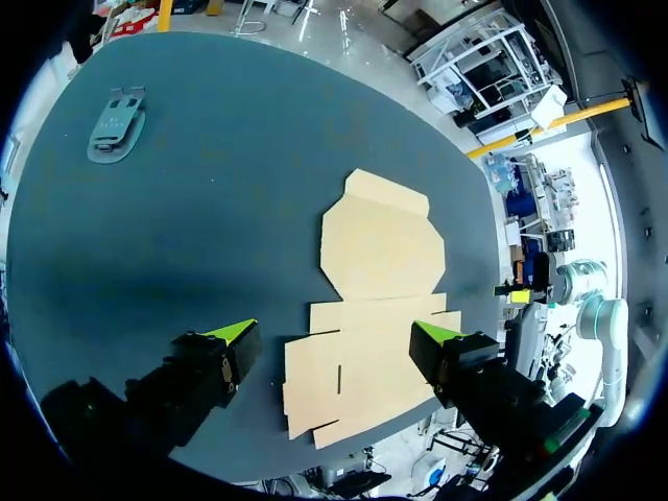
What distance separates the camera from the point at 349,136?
0.312 metres

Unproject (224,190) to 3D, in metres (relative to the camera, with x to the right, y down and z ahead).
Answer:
(-0.118, -0.058, 0.209)

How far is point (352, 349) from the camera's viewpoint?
0.261 meters

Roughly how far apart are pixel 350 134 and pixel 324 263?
20.6 cm

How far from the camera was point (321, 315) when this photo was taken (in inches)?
9.67

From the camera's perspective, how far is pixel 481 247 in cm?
52.0

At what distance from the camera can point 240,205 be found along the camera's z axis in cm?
21.7

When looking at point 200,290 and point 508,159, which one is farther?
point 508,159

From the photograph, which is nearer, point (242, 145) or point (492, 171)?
point (242, 145)

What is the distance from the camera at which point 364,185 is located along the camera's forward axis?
30.4cm

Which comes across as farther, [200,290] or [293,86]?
[293,86]

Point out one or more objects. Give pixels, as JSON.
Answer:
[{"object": "phone stand", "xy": [116, 124]}]

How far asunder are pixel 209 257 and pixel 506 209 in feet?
15.211

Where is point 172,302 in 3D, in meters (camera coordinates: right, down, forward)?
(-0.158, 0.056, 0.166)

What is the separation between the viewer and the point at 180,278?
174 mm

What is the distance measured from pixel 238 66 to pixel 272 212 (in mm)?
247

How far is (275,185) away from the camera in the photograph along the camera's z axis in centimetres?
24.1

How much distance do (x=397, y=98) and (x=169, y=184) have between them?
226.1cm
